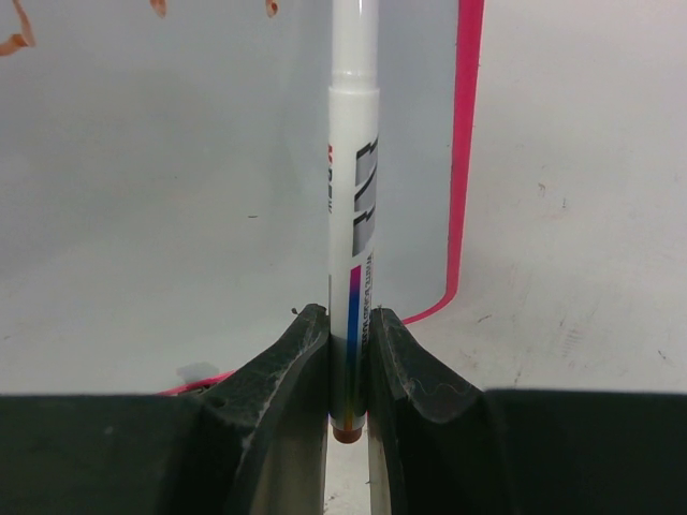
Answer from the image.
### please estimate depth for the surface at x=368, y=388
Tell me briefly.
It's roughly 11.7 centimetres from the lens.

### please estimate depth for the surface at x=209, y=455
Tell me briefly.
It's roughly 3.7 centimetres from the lens.

### please estimate depth for the surface at x=421, y=493
Tell me briefly.
It's roughly 5.5 centimetres from the lens.

### please estimate depth for the surface at x=640, y=326
Tell me briefly.
It's roughly 26.4 centimetres from the lens.

### please estimate depth for the surface at x=549, y=115
Tell me briefly.
It's roughly 26.8 centimetres from the lens.

### please estimate depth for the surface at x=133, y=405
Tell me briefly.
It's roughly 3.2 centimetres from the lens.

### Depth to the surface at x=587, y=365, please. Tell me briefly.
26.5 centimetres.

### how far between the surface at x=549, y=115 and the surface at x=421, y=493
Tell me briefly.
Around 26.5 centimetres, point to point.

